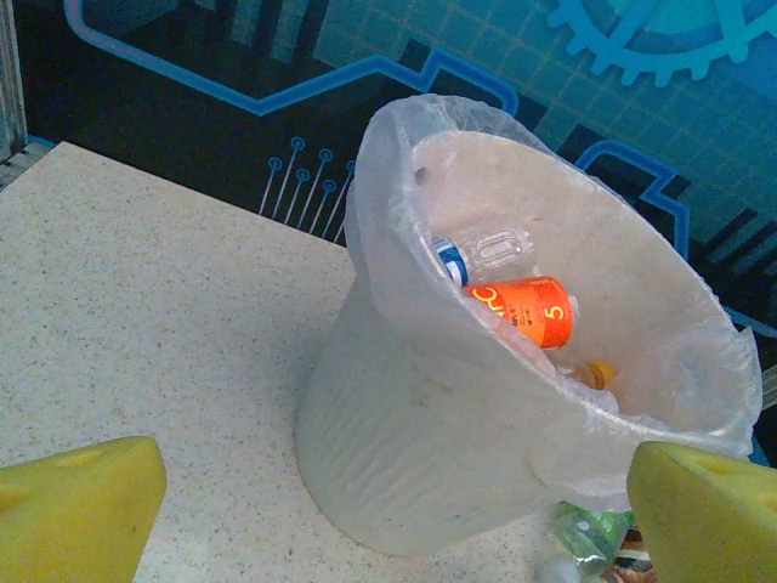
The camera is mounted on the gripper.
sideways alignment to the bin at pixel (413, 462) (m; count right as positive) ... 0.01
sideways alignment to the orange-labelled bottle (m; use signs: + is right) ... 0.09
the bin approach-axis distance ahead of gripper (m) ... 0.15
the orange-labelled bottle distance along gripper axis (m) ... 0.23
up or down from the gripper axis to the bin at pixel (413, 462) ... down
